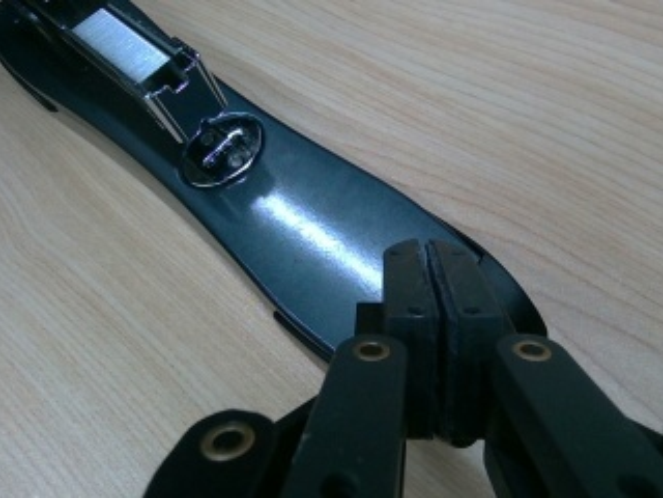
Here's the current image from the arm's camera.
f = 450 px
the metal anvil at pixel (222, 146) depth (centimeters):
14.0
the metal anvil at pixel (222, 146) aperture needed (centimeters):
2.2
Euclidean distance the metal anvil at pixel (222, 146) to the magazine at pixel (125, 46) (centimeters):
3.6
